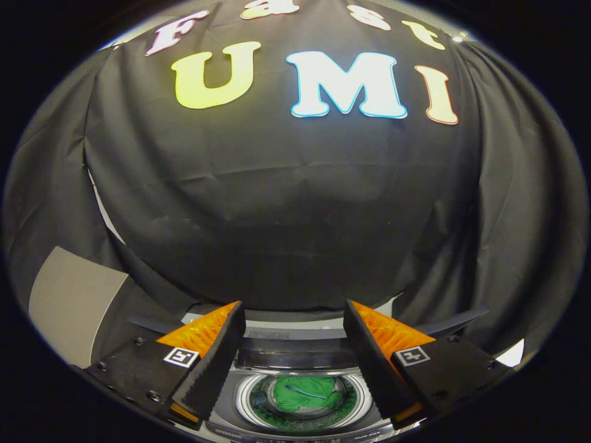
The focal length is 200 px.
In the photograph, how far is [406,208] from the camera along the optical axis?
0.676 meters

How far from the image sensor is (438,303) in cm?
67.6

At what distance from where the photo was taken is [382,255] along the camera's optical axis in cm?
79.9

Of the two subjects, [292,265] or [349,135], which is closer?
[349,135]

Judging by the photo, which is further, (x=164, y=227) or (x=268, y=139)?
(x=164, y=227)

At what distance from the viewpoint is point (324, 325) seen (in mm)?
914

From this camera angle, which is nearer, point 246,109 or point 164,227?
point 246,109

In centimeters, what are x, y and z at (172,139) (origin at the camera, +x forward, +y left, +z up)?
(55.1, 42.9, 33.1)

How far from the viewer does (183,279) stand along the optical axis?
894mm

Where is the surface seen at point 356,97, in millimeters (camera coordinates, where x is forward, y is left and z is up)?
(471, -177, 427)

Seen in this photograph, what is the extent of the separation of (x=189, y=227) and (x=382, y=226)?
766 millimetres

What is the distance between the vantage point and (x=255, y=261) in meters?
0.821

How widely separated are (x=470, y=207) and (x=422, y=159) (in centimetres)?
29.5

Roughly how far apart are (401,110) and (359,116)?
14.6 cm

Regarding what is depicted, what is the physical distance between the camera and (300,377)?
23.3 centimetres

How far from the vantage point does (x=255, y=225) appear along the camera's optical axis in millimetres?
731

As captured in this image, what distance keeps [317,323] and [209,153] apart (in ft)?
3.345

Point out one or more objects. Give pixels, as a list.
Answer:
- flat grey rectangular panel [75,301]
